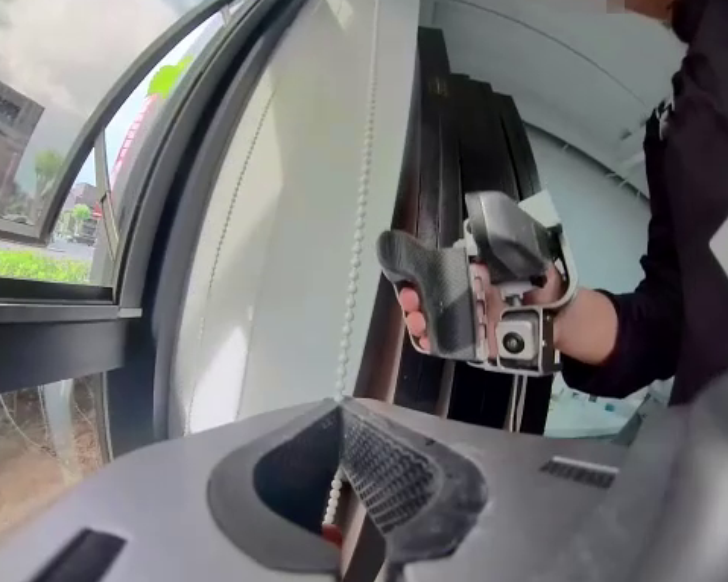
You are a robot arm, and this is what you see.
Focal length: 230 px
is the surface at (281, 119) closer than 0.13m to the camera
No.
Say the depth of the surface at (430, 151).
0.332m.
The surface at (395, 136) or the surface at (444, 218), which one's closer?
The surface at (395, 136).
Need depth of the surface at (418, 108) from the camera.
0.338m.
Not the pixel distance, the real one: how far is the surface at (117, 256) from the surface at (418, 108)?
0.496m.
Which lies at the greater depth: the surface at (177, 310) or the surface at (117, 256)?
The surface at (177, 310).
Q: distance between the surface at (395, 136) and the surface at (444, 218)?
0.133m.
